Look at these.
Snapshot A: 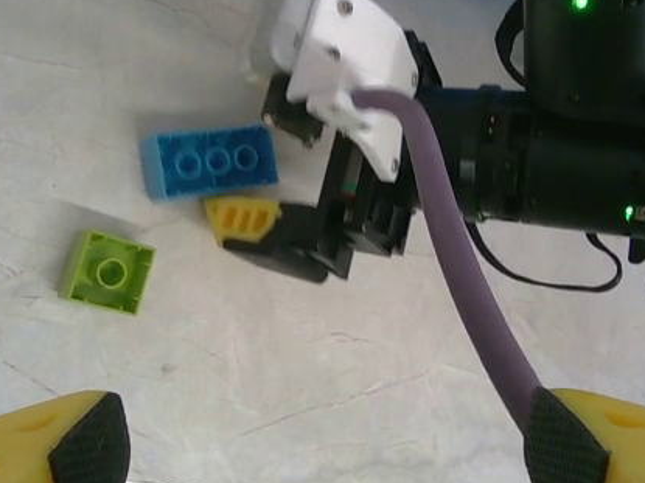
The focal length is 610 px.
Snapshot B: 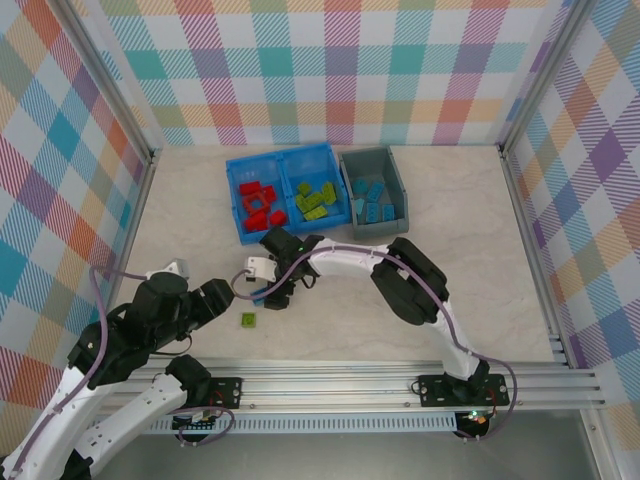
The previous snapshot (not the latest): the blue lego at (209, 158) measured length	6.7 centimetres.
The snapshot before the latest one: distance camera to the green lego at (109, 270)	27.1 centimetres.
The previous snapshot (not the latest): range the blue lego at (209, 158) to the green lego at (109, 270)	7.2 centimetres.
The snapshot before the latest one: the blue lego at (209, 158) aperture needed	3.2 centimetres.
